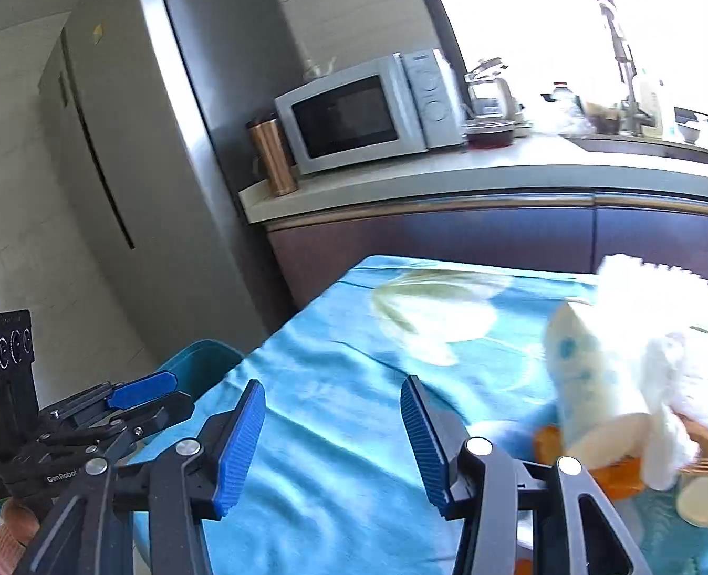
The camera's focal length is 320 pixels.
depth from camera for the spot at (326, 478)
Close to 19.6 cm.
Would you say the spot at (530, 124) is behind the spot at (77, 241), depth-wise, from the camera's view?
Nope
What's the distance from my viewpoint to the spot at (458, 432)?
Somewhere near 8.2 cm.
